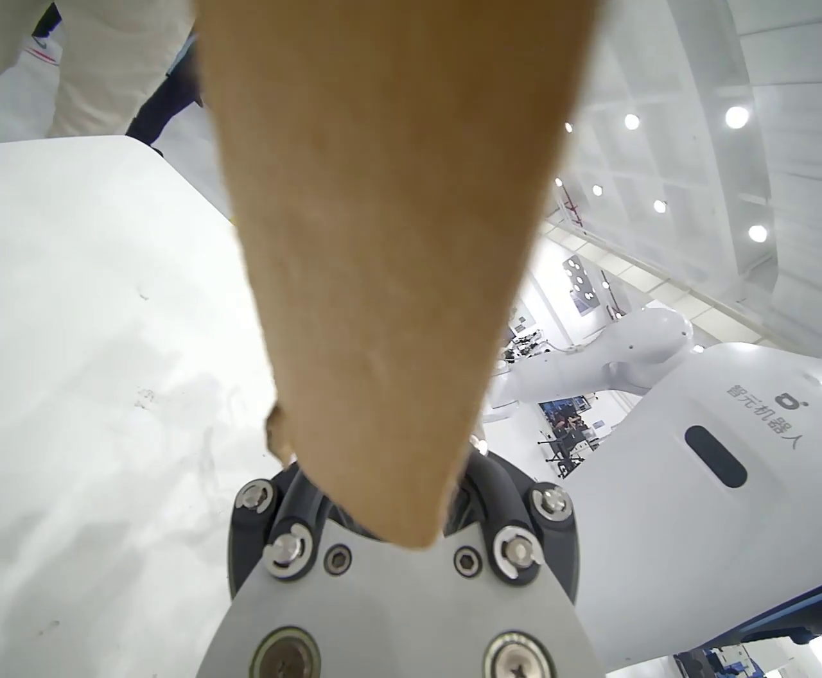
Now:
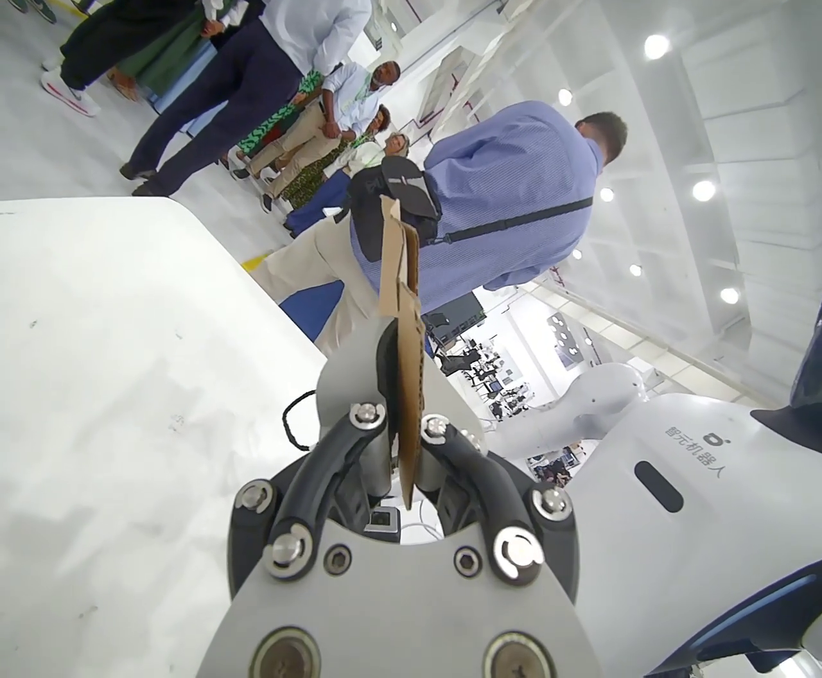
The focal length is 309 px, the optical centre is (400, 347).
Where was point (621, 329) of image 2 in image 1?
[641, 270]
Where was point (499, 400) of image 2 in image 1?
[512, 348]
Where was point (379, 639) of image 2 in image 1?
on the gripper
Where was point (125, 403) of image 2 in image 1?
[74, 380]
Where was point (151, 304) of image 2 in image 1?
[103, 260]
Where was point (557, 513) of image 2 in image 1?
on the gripper
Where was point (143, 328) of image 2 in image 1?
[93, 289]
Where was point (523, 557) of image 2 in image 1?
on the gripper
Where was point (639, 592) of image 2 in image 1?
[685, 575]
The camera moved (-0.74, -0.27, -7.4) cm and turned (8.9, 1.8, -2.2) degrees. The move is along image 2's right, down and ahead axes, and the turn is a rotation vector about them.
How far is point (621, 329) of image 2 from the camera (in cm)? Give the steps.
Same point in image 1: (641, 270)
Lens distortion: too large to triangulate
Estimated depth ≈ 613.2 cm
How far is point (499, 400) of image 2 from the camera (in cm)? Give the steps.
Same point in image 1: (512, 348)
Lens distortion: small
With the camera's turn undone = (512, 348) rotated by (-8.9, -1.8, 2.2) degrees = (502, 400)
Shift in x = 502 - 499 = 3 px, too small to triangulate
Estimated depth ≈ 605.7 cm
